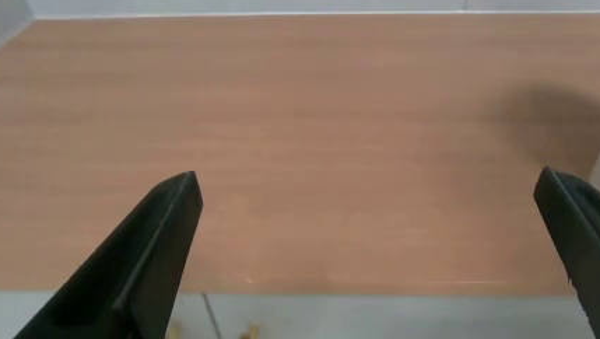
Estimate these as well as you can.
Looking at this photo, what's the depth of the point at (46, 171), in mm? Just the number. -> 498
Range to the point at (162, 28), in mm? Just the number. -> 783
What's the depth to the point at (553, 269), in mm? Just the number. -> 358
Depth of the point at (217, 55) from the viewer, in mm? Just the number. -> 694
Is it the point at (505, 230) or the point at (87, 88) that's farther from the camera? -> point at (87, 88)
